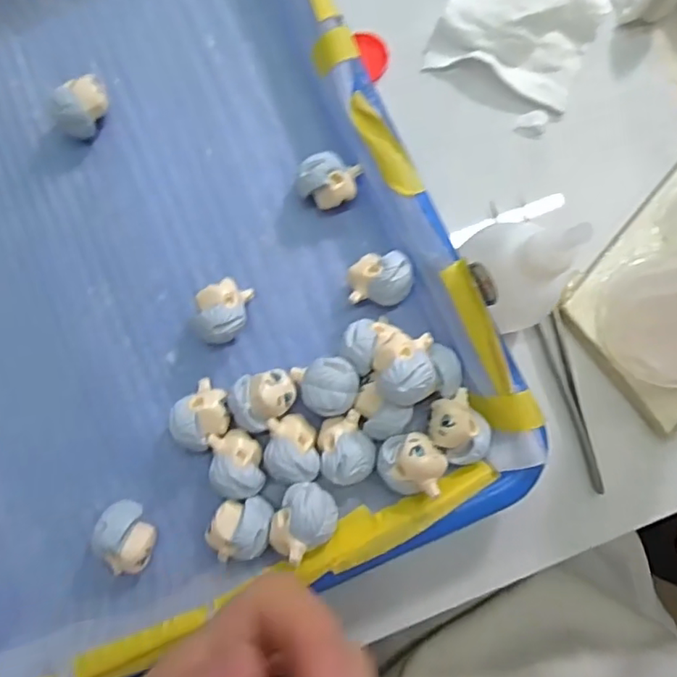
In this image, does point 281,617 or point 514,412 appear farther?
point 514,412

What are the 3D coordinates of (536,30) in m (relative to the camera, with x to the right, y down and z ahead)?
(0.095, -0.152, 0.265)

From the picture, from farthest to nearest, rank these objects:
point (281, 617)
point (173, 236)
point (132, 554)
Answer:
point (173, 236) → point (132, 554) → point (281, 617)

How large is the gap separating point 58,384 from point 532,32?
281 millimetres

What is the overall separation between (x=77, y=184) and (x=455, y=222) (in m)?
0.18

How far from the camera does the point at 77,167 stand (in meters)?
0.26

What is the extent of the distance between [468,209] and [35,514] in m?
0.24

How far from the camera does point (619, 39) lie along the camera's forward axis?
0.28 m

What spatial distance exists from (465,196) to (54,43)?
220mm

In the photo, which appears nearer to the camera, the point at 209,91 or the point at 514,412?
the point at 514,412

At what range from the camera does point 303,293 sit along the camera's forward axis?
0.26 metres

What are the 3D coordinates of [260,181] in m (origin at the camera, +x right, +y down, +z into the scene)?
(-0.039, -0.077, 0.260)

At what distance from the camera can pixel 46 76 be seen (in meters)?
0.26

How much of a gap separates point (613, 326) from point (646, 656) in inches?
7.90

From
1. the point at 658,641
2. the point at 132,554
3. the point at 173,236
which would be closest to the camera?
the point at 132,554

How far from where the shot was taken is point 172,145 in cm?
25.9

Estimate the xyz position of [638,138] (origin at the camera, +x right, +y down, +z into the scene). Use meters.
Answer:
(0.143, -0.098, 0.269)

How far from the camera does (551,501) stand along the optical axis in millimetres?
261

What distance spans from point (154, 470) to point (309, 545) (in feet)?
0.25

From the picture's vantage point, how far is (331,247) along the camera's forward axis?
25.9 centimetres

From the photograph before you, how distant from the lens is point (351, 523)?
0.23 metres

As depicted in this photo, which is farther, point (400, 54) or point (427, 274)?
point (400, 54)

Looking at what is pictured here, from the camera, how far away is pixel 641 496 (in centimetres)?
26.0
